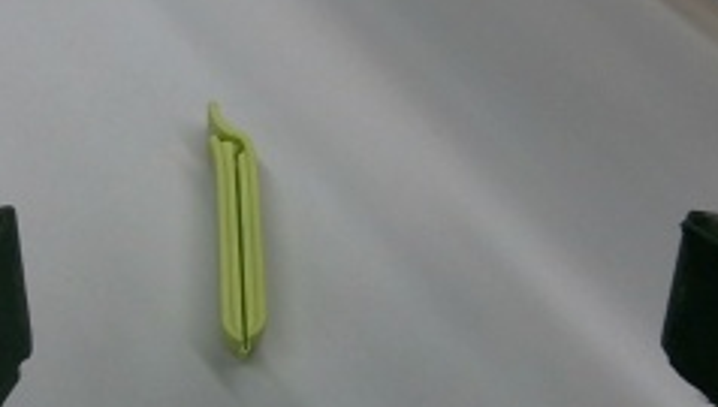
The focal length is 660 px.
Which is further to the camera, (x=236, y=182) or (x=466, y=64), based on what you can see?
(x=466, y=64)

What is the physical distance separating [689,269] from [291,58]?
0.137 m

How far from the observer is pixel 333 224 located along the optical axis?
0.175 m

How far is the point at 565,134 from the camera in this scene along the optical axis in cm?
20.8

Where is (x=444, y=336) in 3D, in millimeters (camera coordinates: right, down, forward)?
(21, 33, 167)

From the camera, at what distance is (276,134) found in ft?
0.605

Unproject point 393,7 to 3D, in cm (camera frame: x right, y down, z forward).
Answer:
(1.1, -6.5, 21.9)

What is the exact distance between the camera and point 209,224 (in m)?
0.167

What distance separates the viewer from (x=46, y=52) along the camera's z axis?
181 mm

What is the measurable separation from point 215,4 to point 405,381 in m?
0.128

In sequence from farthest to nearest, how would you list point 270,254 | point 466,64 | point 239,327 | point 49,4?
1. point 466,64
2. point 49,4
3. point 270,254
4. point 239,327

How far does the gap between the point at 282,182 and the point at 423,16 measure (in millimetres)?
83

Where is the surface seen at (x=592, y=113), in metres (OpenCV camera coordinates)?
(0.073, -0.029, 0.215)

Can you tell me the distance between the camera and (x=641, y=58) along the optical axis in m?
0.232

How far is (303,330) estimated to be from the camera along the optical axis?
159mm

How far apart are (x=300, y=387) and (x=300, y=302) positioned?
2.1cm

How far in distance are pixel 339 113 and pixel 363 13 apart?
0.042m

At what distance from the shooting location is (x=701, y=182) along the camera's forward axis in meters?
0.210

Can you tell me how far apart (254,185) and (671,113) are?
0.464 feet

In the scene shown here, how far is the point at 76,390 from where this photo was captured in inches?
5.51

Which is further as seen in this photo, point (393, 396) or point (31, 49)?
point (31, 49)

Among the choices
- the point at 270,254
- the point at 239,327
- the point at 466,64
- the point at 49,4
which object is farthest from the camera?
the point at 466,64

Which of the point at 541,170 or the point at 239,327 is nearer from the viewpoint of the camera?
the point at 239,327
